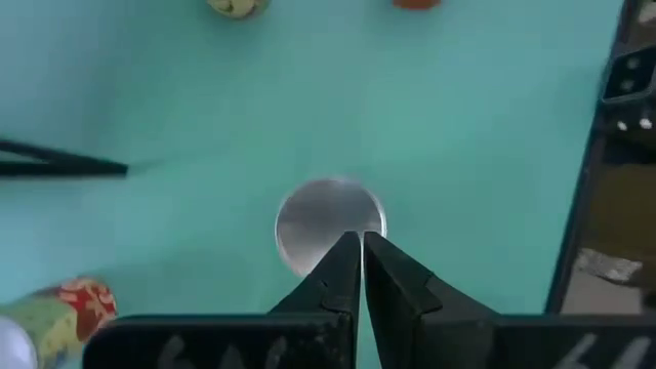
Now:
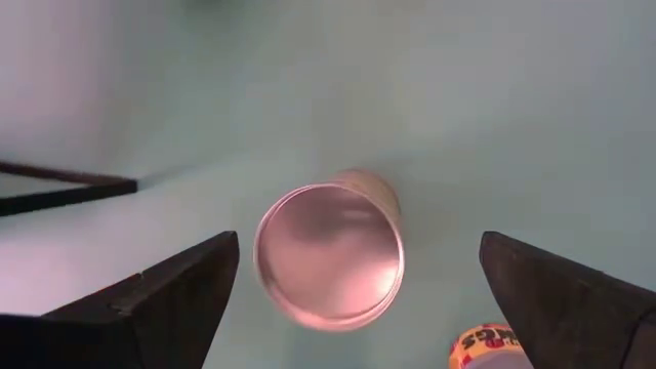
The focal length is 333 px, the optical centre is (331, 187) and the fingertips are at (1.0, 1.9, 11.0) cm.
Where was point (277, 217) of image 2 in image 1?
[290, 206]
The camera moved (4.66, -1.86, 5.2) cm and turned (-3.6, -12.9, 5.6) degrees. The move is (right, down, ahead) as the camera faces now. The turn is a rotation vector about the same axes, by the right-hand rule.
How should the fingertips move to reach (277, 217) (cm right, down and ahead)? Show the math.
Match in image 1: (290, 206)
Lens distortion: small
Without the rotation = (290, 206) rotated by (3.6, 12.9, -5.6) degrees = (366, 185)
Parallax in x = 366 - 277 = 89 px
Pixels from centre = 366 - 331 = 35 px
Depth = (focal length * move right - pixels from centre * move ahead) / parallax = (333 * 4.66 - 35 * 5.2) / 89 = (1551.78 - 182) / 89 = 1369.78 / 89 = 15.4 cm
Right of the camera = (x - centre x) * depth / focal length = (277 - 331) * 15.4 / 333 = -2.5 cm
Down from the camera = (y - centre y) * depth / focal length = (217 - 187) * 15.4 / 333 = 1.4 cm
Offset = (right, down, depth) - fingertips = (-2.5, 1.4, 15.4) - (1.0, 1.9, 11.0) = (-3.5, -0.5, 4.4) cm
Between the fingers? no
